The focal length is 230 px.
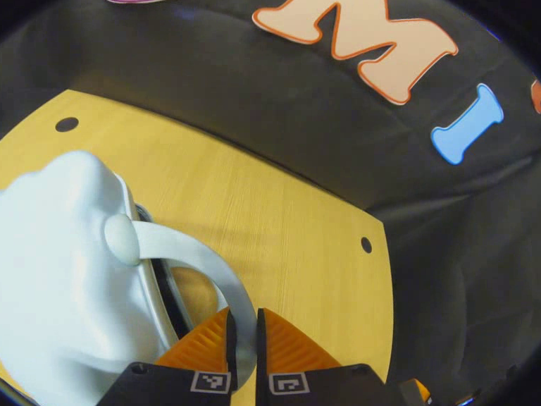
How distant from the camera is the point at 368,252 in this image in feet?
1.92

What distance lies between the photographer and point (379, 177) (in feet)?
1.84

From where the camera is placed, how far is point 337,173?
0.56 m

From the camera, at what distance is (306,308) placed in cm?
38.7

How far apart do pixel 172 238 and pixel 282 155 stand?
444mm

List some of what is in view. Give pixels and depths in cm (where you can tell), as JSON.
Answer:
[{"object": "small pale-blue hard-shell suitcase", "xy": [46, 280]}, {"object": "yellow wooden tabletop", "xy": [279, 210], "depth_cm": 49.2}]

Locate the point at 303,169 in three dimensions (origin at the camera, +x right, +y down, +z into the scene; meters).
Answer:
(0.086, -0.097, 0.567)

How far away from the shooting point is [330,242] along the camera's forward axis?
52.1 centimetres

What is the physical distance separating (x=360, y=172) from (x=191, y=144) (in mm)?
422

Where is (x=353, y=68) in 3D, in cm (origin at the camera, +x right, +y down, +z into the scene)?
(16.1, -28.6, 33.0)

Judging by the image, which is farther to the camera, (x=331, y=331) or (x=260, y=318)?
(x=331, y=331)

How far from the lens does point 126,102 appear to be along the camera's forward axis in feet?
1.38

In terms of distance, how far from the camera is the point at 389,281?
0.57 m

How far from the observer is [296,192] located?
21.94 inches

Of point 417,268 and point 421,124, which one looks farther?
point 417,268

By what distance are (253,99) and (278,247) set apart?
342 mm

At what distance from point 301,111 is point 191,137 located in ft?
0.84
